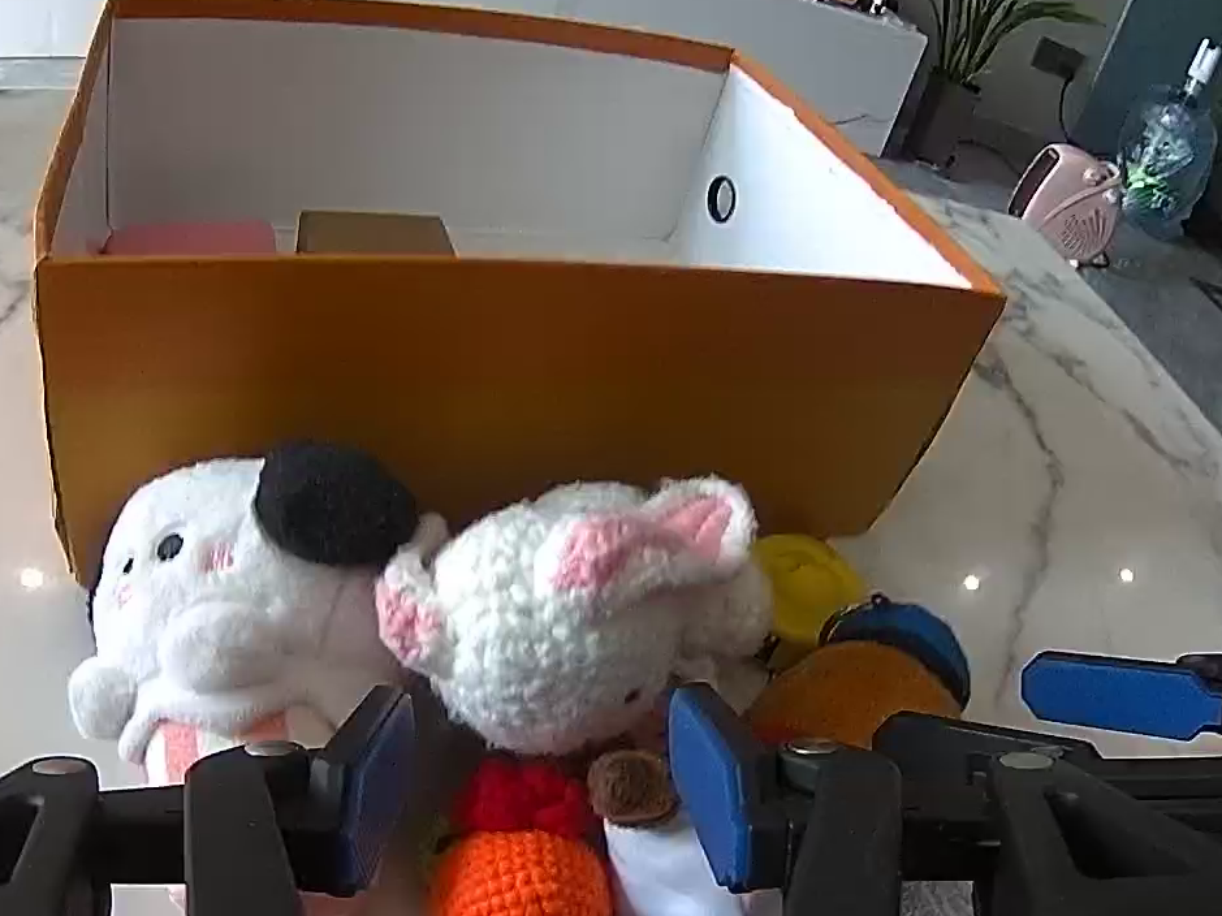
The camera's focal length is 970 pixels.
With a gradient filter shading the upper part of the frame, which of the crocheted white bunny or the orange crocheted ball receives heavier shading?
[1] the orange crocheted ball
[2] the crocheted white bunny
[2] the crocheted white bunny
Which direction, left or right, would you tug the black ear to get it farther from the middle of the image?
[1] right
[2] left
[2] left
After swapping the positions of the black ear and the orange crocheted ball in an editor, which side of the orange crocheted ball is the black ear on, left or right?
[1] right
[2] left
[1] right
